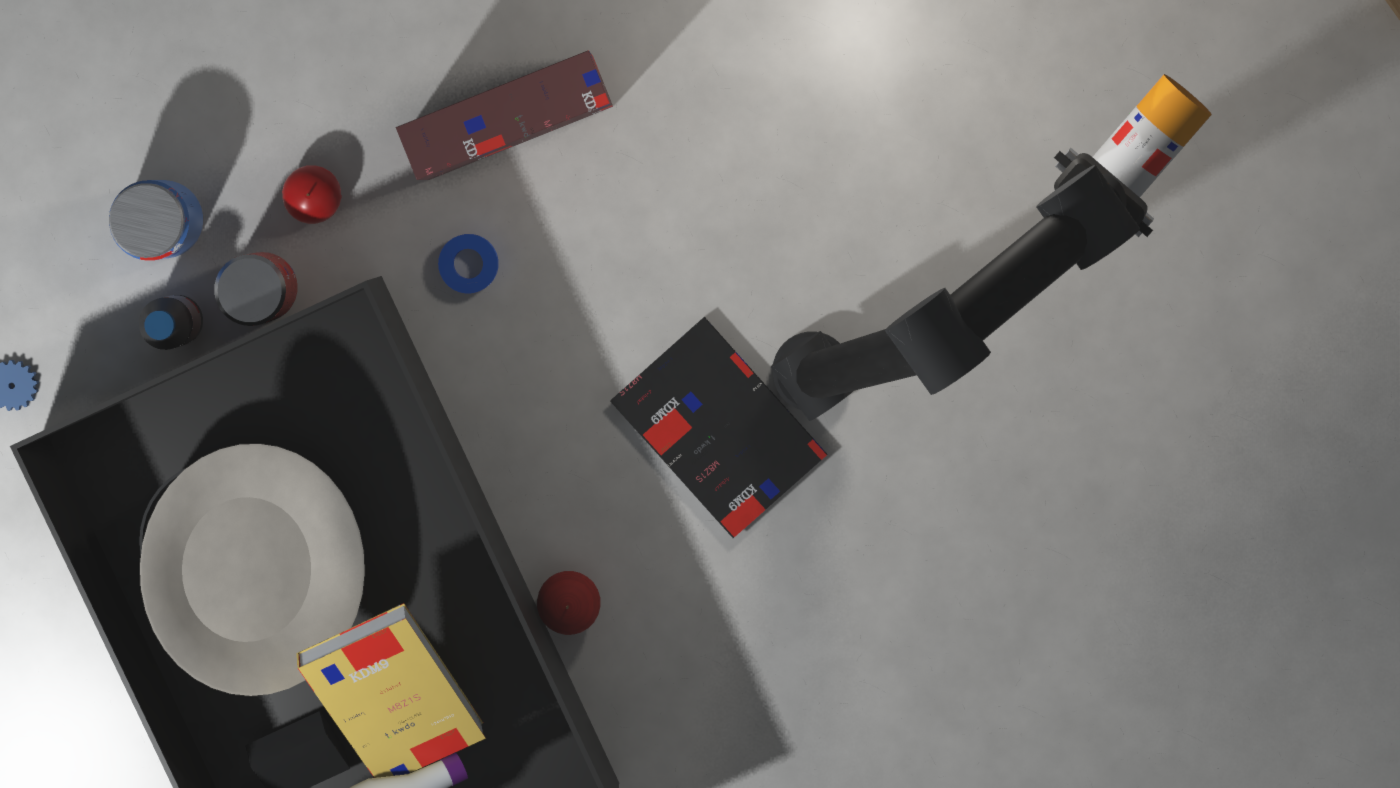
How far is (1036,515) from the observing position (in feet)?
11.71

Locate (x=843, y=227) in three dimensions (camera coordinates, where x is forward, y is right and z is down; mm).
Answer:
(3549, 153, -177)

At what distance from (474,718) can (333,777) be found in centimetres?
22.3

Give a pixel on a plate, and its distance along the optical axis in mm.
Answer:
(250, 567), 3430 mm

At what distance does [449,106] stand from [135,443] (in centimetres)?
52.0

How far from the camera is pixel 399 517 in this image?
356.5cm

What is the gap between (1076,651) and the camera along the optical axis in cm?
357.8

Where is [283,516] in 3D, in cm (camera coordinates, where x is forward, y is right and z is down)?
(345.4, -43.1, 12.7)

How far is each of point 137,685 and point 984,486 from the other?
0.92 metres

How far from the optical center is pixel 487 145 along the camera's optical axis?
3.38 metres

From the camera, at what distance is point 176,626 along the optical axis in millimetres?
3369

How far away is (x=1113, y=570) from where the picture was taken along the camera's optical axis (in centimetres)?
357.3

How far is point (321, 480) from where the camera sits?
11.369 feet

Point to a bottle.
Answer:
(170, 322)

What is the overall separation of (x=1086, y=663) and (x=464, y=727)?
67.4cm

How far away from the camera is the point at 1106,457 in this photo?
140.36 inches
